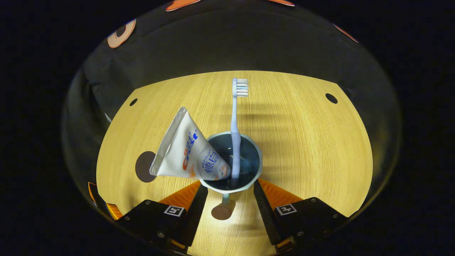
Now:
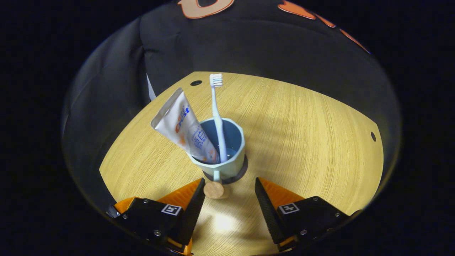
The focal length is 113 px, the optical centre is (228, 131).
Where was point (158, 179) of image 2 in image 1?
hidden
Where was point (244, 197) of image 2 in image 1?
hidden
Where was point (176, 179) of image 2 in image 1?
hidden
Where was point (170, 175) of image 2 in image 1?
hidden
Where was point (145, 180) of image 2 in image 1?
hidden
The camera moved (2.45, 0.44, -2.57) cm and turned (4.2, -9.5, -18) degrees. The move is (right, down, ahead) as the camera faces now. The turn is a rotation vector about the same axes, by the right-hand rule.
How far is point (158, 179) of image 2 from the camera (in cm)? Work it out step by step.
Same point in image 1: hidden, so can't triangulate
Depth ≈ 21.1 cm
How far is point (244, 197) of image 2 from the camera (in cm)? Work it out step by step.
Same point in image 1: hidden, so can't triangulate
Depth ≈ 17.8 cm
